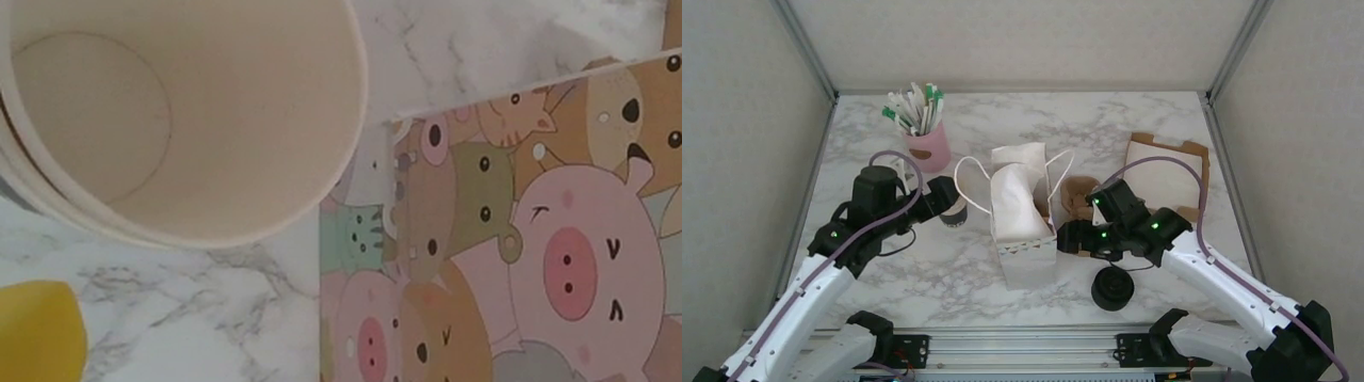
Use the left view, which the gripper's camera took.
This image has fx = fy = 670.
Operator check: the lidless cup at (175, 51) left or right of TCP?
left
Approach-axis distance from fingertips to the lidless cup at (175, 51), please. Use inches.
around 5.7 in
